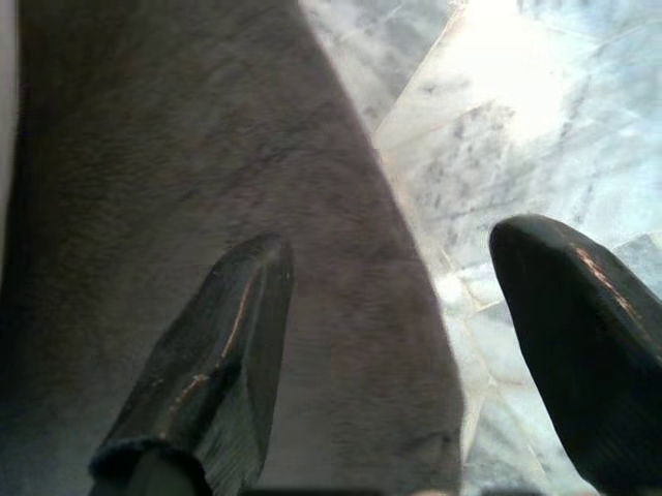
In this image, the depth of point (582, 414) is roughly 6.8cm.
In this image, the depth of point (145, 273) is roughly 14.0cm.
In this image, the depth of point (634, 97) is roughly 69.4cm.
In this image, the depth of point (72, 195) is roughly 14.4cm.
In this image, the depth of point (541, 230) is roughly 8.1cm.
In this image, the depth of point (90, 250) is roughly 14.2cm.
